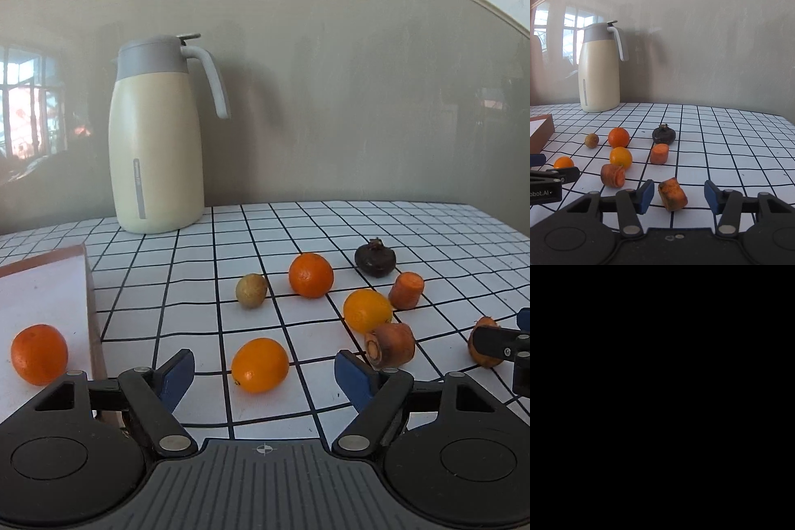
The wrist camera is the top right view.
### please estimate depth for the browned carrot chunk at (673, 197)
Depth: 16.2cm.

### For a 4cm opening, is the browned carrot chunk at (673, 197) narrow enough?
yep

